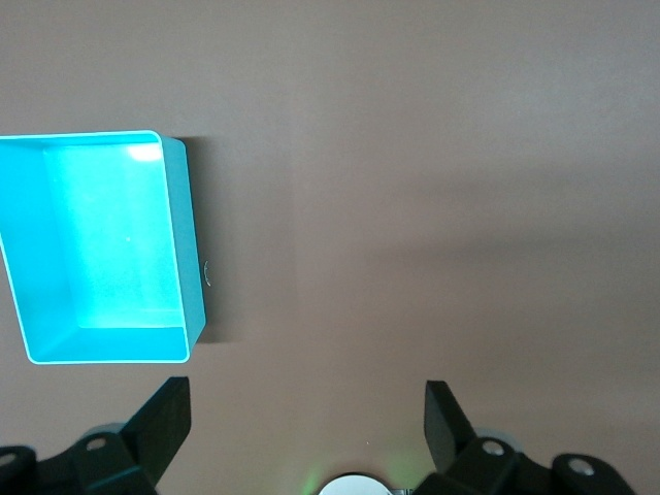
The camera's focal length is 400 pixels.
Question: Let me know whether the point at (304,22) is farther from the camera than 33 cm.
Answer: yes

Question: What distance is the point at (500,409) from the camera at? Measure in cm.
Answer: 68.7 cm

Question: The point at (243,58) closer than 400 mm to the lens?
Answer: no

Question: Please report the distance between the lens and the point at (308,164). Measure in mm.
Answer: 599 mm

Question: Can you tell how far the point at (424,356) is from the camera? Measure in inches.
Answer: 26.3 in

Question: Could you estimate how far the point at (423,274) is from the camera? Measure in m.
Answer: 0.635 m

